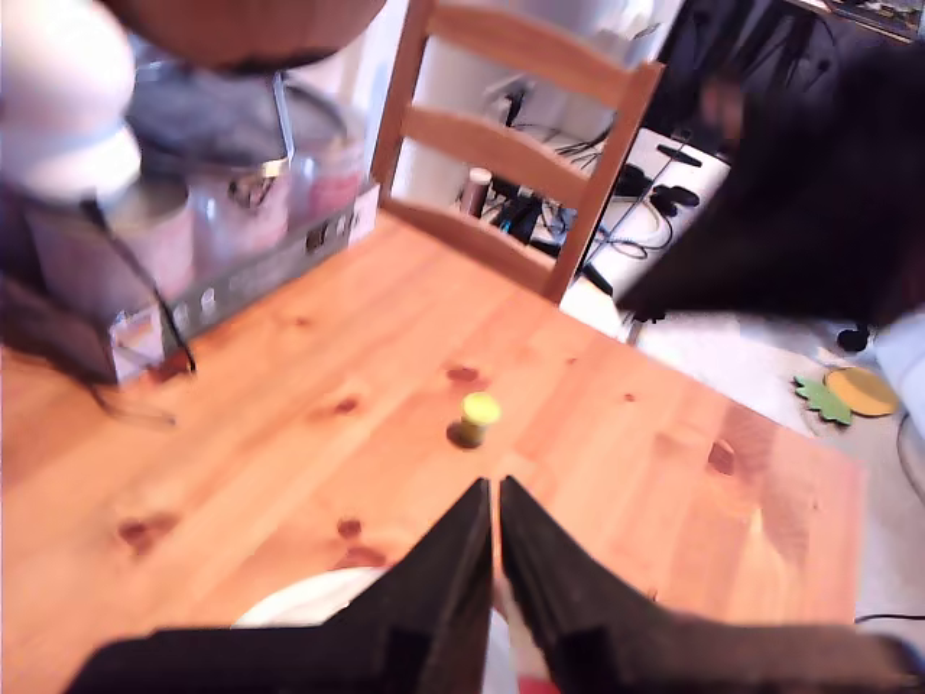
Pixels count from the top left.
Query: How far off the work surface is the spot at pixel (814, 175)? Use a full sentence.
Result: The spot at pixel (814, 175) is 32.3 cm above the work surface.
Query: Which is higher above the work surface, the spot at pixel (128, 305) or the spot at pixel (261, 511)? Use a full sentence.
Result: Of the spot at pixel (128, 305) and the spot at pixel (261, 511), the spot at pixel (128, 305) is higher.
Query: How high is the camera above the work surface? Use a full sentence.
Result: The lens's height over the work surface is 39.0 cm.
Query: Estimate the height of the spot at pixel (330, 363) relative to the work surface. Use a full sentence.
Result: Relative to the work surface, the height of the spot at pixel (330, 363) is 0.0 cm.
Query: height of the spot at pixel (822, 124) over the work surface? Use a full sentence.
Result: Relative to the work surface, the height of the spot at pixel (822, 124) is 33.1 cm.
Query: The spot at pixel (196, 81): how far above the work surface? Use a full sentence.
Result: Measured up from the work surface, the spot at pixel (196, 81) is at 12.8 cm.
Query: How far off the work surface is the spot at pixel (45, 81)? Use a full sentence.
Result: Measured up from the work surface, the spot at pixel (45, 81) is at 20.4 cm.
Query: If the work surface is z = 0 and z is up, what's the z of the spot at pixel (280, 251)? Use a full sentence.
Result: Measured up from the work surface, the spot at pixel (280, 251) is at 4.4 cm.
